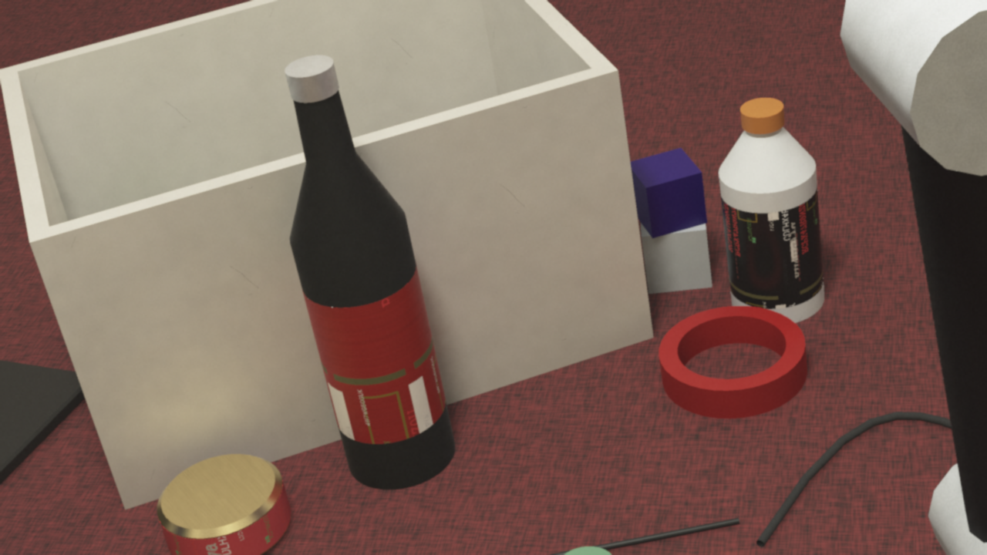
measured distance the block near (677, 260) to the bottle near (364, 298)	0.3 m
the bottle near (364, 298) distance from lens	1.1 m
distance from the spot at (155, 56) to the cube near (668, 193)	0.4 m
